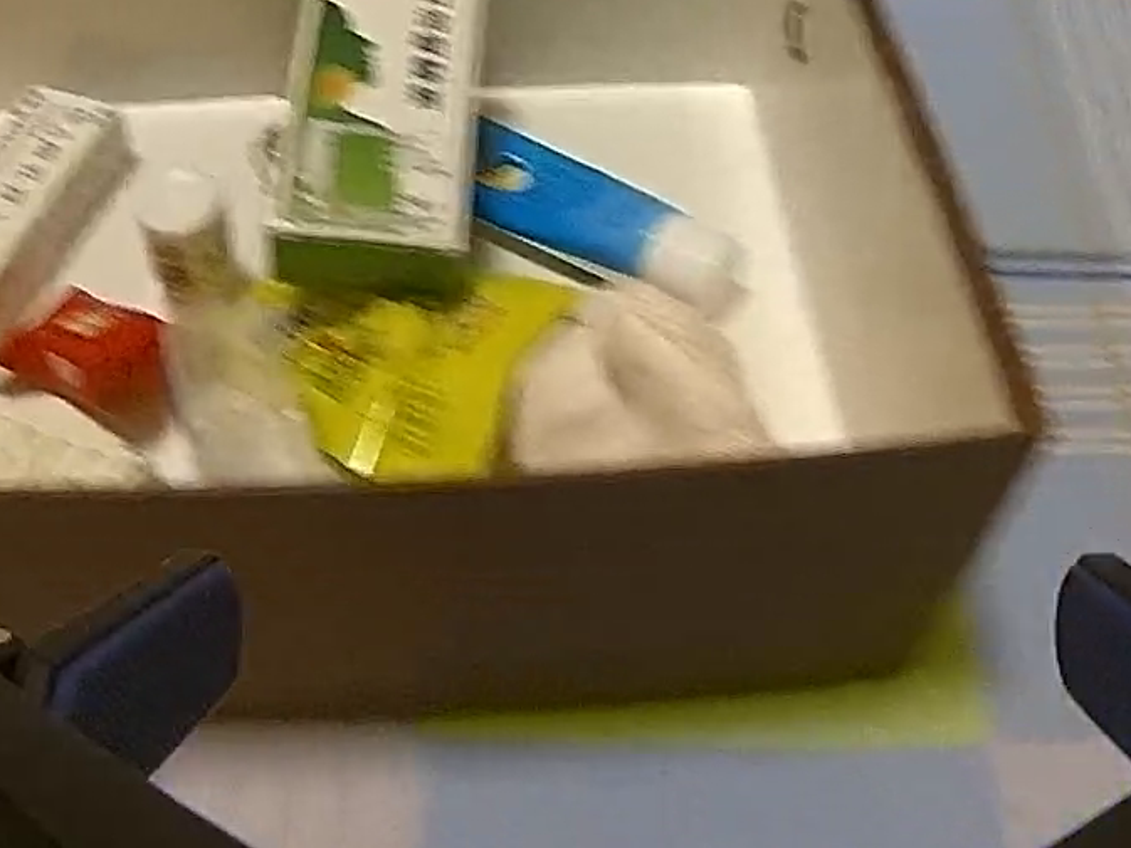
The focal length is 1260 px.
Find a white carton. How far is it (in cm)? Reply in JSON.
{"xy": [14, 222], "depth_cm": 35.7}
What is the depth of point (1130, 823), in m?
0.07
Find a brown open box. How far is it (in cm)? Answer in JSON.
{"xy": [283, 541], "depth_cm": 22.2}
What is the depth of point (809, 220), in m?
0.39
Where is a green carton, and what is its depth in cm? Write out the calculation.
Location: (375, 121)
Opposite edges: (290, 112), (473, 127)
Apparent size = sqrt((473 - 290)**2 + (127 - 112)**2) = 184 px
Actual size ~ 5.4 cm
Distance from the camera = focal length * actual size / apparent size = 1260 * 5.4 / 184 = 37.0 cm
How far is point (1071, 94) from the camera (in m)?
0.48
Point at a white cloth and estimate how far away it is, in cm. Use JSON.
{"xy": [652, 382], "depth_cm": 29.1}
